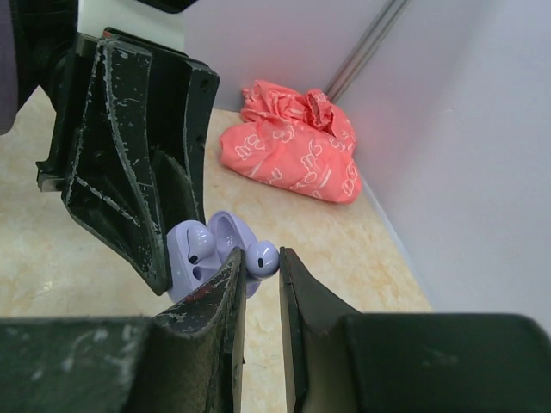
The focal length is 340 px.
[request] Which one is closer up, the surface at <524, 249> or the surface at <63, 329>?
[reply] The surface at <63, 329>.
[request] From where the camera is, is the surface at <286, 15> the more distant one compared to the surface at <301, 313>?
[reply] Yes.
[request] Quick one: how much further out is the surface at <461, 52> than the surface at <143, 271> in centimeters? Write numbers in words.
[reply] Forty-six centimetres.
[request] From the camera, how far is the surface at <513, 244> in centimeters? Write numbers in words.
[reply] Fifty-seven centimetres.
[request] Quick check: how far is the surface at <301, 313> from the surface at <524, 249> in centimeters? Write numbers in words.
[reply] Sixty-three centimetres.
